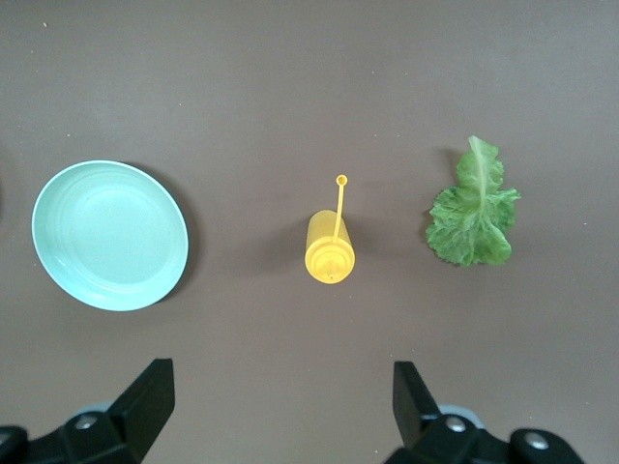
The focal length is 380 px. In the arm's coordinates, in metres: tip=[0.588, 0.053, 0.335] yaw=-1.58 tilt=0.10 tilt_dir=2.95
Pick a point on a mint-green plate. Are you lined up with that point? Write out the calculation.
Mint-green plate: pixel (110, 229)
Going straight down, the gripper lands at: (304, 235)
Gap right in the image ≈ -0.257 m
Gap up in the image ≈ -0.001 m
Image right, in the arm's axes = (cos(yaw), sin(yaw)) = (cos(-1.58), sin(-1.58)) = (-0.009, -1.000)
Image up, in the arm's axes = (-sin(yaw), cos(yaw)) = (1.000, -0.009)
Move = gap right × image right + gap up × image up = -0.257 × (-0.009, -1.000) + (-0.001) × (1.000, -0.009) = (0.001, 0.257) m
New position = tip + move = (0.588, 0.053) + (0.001, 0.257) = (0.589, 0.310) m
Distance to move = √(0.001² + 0.257²) = 0.257 m
Lined up (within 0.02 m)? 0.257 ≥ 0.02, so no
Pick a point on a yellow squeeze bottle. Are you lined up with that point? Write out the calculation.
Yellow squeeze bottle: pixel (330, 253)
Going straight down, the gripper lands at: (304, 235)
Gap right in the image ≈ 0.026 m
Gap up in the image ≈ 0.002 m
Image right, in the arm's axes = (cos(yaw), sin(yaw)) = (cos(-1.58), sin(-1.58)) = (-0.009, -1.000)
Image up, in the arm's axes = (-sin(yaw), cos(yaw)) = (1.000, -0.009)
Move = gap right × image right + gap up × image up = 0.026 × (-0.009, -1.000) + 0.002 × (1.000, -0.009) = (0.002, -0.026) m
New position = tip + move = (0.588, 0.053) + (0.002, -0.026) = (0.590, 0.027) m
Distance to move = √(0.002² + (-0.026)²) = 0.026 m
Lined up (within 0.02 m)? 0.026 ≥ 0.02, so no
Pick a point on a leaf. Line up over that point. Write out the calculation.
Leaf: pixel (474, 217)
Going straight down, the gripper lands at: (304, 235)
Gap right in the image ≈ 0.212 m
Gap up in the image ≈ 0.012 m
Image right, in the arm's axes = (cos(yaw), sin(yaw)) = (cos(-1.58), sin(-1.58)) = (-0.009, -1.000)
Image up, in the arm's axes = (-sin(yaw), cos(yaw)) = (1.000, -0.009)
Move = gap right × image right + gap up × image up = 0.212 × (-0.009, -1.000) + 0.012 × (1.000, -0.009) = (0.010, -0.212) m
New position = tip + move = (0.588, 0.053) + (0.010, -0.212) = (0.598, -0.159) m
Distance to move = √(0.010² + (-0.212)²) = 0.212 m
Lined up to begin with (within 0.02 m)? 0.212 ≥ 0.02, so no
